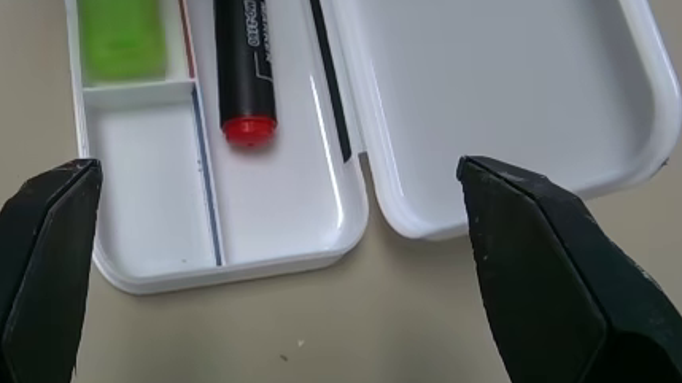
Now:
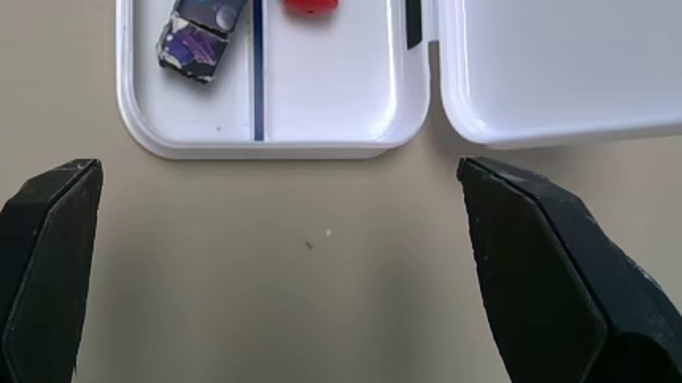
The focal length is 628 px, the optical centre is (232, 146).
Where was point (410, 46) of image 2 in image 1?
[345, 161]
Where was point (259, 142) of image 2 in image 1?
[223, 266]
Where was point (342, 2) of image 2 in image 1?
[278, 133]
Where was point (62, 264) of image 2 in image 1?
on the gripper
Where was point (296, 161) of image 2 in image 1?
[260, 280]
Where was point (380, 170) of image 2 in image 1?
[341, 278]
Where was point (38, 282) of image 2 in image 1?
on the gripper
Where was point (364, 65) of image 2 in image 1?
[308, 184]
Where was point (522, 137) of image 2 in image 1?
[453, 226]
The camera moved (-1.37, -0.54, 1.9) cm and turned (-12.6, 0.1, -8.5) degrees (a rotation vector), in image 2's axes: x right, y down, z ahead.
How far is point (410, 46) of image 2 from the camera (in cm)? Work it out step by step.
In image 1: (345, 161)
Lens distortion: small
Corrected for the turn = (345, 161) rotated by (12.6, -0.1, 8.5) degrees = (353, 39)
Disparity in x = 353 - 410 = -57 px
Pixels from centre = 353 - 232 = 121 px
Depth = (focal length * move right - pixels from centre * move ahead) / disparity = (628 * (-1.37) - 121 * 1.9) / (-57) = (-860.36 - 229.9) / (-57) = -1090.26 / (-57) = 19.1 cm
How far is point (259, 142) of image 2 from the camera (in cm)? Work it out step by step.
In image 1: (223, 266)
Lens distortion: small
Corrected for the turn = (223, 266) rotated by (12.6, -0.1, 8.5) degrees = (215, 124)
Disparity in x = 215 - 259 = -44 px
Pixels from centre = 215 - 232 = -17 px
Depth = (focal length * move right - pixels from centre * move ahead) / disparity = (628 * (-1.37) - (-17) * 1.9) / (-44) = (-860.36 - (-32.3)) / (-44) = -828.06 / (-44) = 18.8 cm
